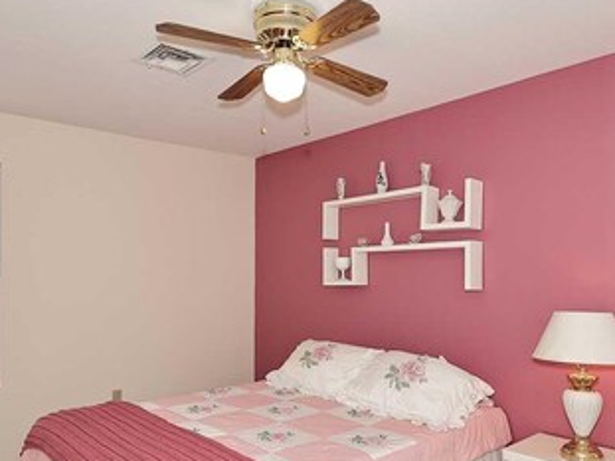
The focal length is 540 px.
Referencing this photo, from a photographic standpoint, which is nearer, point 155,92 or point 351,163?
point 155,92

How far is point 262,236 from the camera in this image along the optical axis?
5.02 m

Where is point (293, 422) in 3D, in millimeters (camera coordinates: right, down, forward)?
(-74, 1018, 2786)

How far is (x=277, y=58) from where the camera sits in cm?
219

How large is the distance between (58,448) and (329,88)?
94.1 inches

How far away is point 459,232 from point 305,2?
181 centimetres

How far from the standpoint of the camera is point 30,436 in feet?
8.53

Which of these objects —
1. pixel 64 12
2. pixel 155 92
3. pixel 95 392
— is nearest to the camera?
pixel 64 12

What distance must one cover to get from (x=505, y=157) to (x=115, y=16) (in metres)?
2.22

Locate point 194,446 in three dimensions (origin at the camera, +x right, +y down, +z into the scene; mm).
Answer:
(-489, 938, 2272)

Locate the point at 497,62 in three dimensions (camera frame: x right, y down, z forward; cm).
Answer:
(99, -87, 294)

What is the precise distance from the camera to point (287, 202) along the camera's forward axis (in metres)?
4.75

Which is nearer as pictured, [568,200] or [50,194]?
[568,200]

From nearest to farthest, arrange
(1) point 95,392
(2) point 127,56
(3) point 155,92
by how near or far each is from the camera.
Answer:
(2) point 127,56
(3) point 155,92
(1) point 95,392

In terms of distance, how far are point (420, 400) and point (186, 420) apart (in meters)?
1.26

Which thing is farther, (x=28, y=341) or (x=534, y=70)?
(x=28, y=341)

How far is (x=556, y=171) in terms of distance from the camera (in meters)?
3.02

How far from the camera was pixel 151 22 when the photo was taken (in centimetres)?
247

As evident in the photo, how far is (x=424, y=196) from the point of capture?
3.46 m

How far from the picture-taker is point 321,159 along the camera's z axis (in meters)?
4.45

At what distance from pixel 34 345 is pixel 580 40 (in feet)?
12.7

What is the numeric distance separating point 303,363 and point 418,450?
1318mm

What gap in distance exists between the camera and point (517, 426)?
10.0ft
